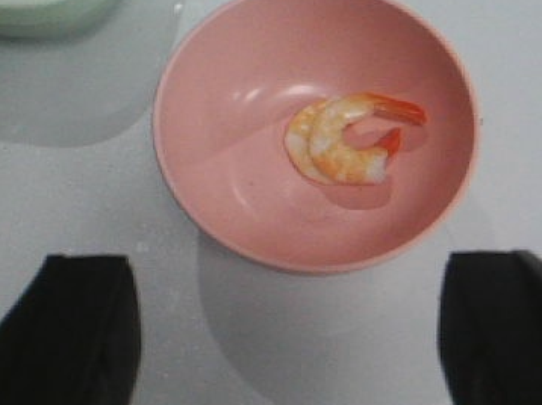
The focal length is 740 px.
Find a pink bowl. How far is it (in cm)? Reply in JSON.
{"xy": [288, 46], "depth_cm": 35.2}
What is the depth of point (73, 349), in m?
0.089
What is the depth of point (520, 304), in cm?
9.8
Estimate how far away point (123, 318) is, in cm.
10.3
